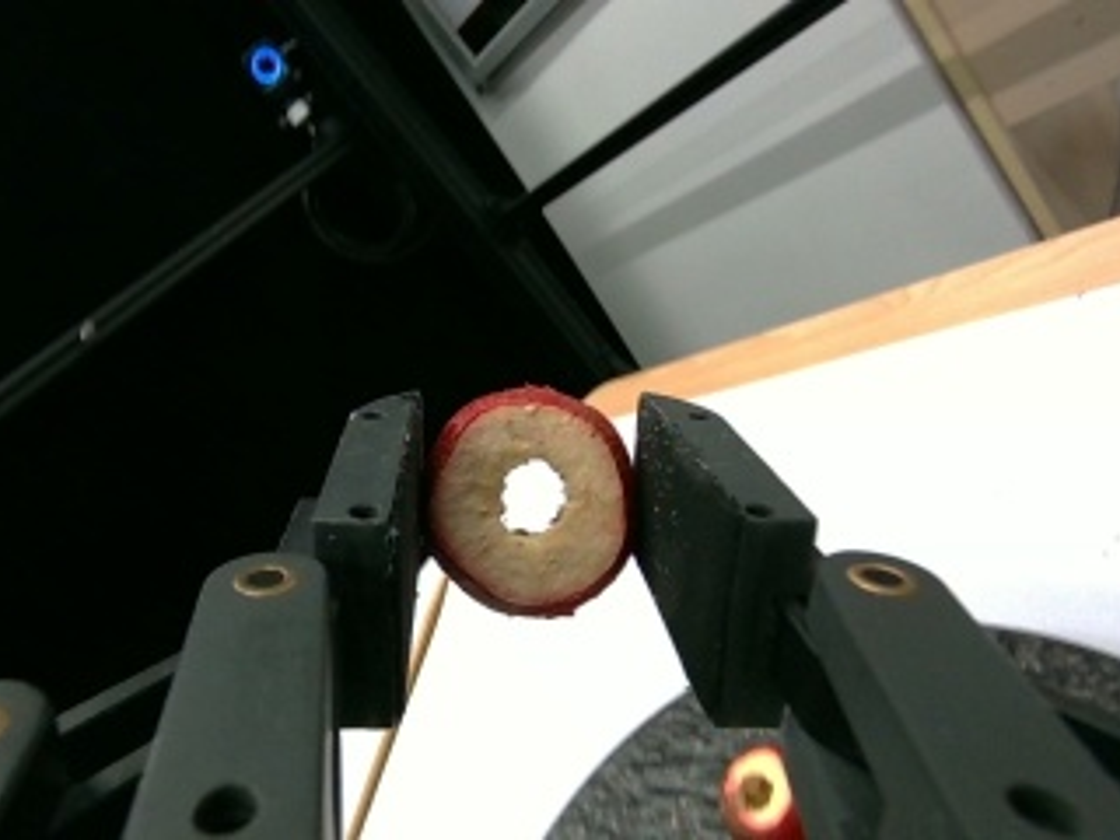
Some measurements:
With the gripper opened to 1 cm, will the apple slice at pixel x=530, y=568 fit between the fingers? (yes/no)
no
